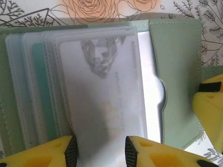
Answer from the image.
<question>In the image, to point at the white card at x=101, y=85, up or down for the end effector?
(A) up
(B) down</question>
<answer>A</answer>
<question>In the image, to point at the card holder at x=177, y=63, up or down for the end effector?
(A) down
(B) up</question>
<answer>B</answer>
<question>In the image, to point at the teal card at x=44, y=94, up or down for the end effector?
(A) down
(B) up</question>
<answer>B</answer>
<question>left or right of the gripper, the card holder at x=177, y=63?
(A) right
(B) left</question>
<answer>A</answer>
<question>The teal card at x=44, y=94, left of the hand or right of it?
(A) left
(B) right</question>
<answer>A</answer>
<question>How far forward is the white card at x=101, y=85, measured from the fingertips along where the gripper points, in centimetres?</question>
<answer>2.1 cm</answer>
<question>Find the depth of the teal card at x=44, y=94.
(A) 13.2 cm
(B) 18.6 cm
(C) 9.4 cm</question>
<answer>C</answer>
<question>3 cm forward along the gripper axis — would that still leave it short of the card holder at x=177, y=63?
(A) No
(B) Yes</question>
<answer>B</answer>
